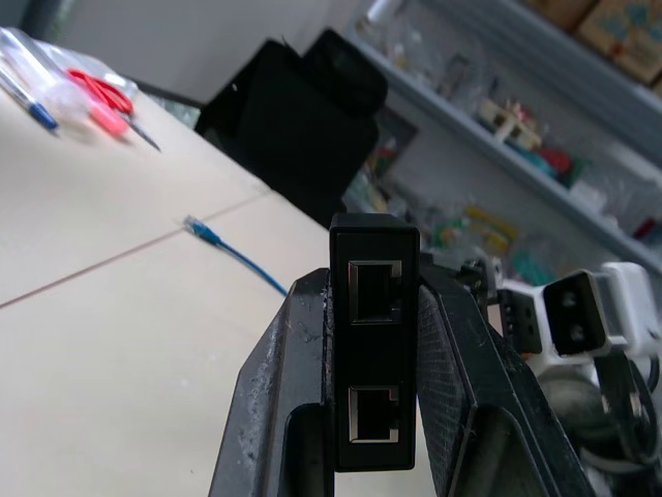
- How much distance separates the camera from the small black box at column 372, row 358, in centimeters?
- 8.9cm
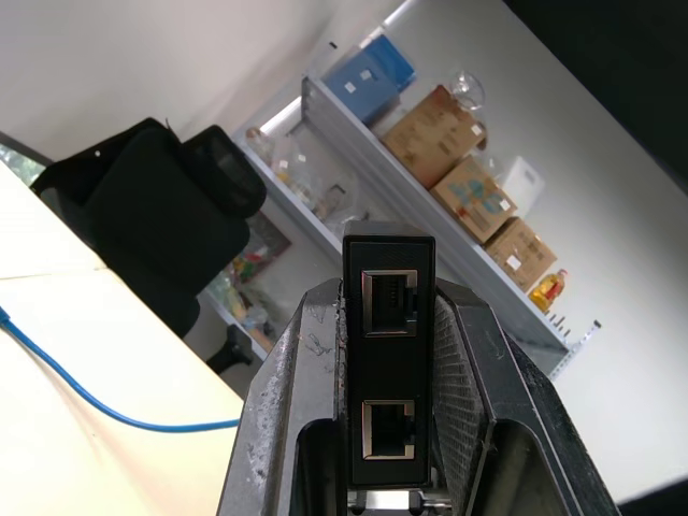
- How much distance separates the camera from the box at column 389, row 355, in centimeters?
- 9.1cm
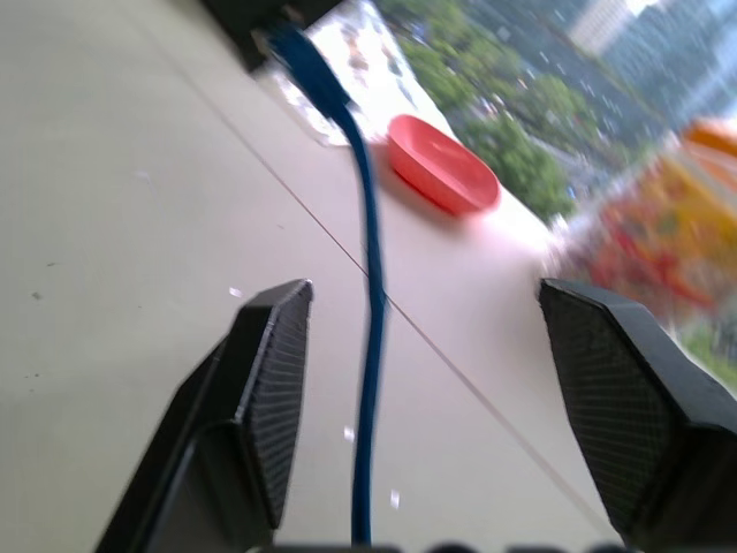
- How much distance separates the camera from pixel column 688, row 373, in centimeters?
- 6.3cm
